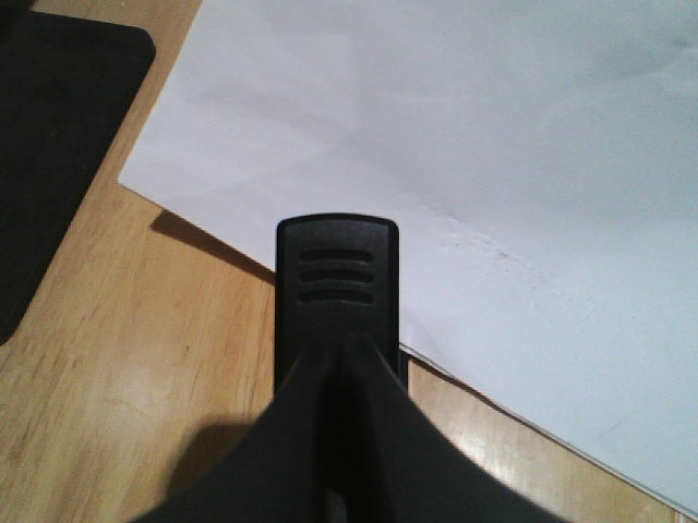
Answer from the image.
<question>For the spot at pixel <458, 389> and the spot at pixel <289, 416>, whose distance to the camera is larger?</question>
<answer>spot at pixel <458, 389></answer>
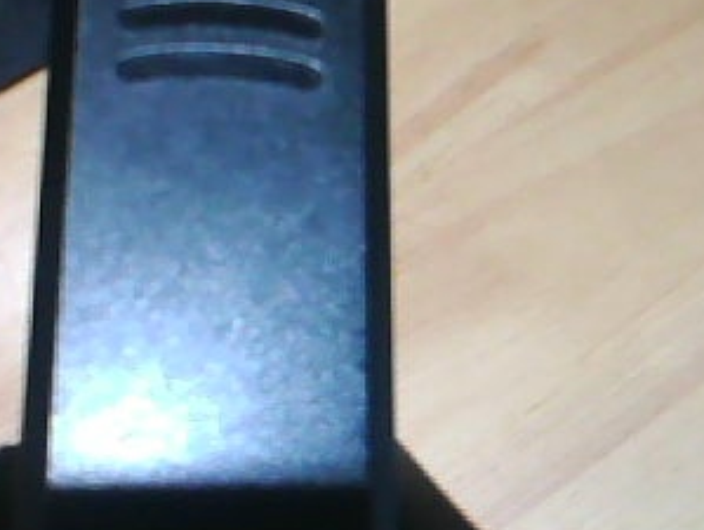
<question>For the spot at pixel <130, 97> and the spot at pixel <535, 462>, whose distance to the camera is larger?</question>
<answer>spot at pixel <535, 462></answer>
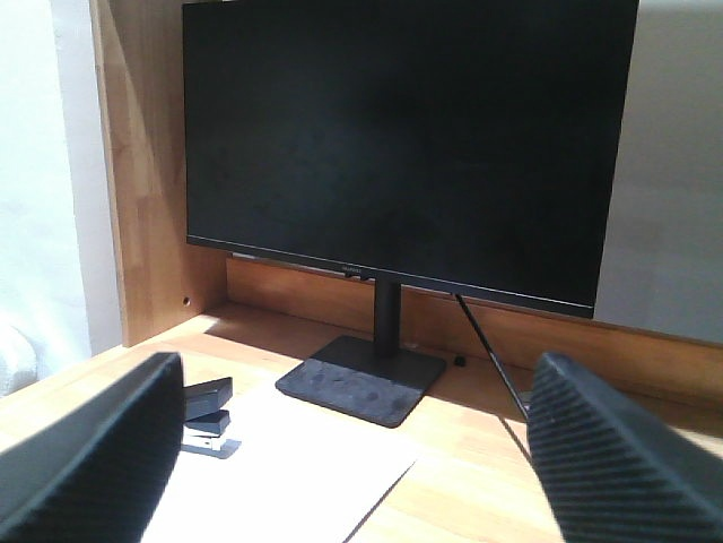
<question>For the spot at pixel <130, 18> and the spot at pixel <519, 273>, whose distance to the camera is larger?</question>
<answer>spot at pixel <130, 18></answer>
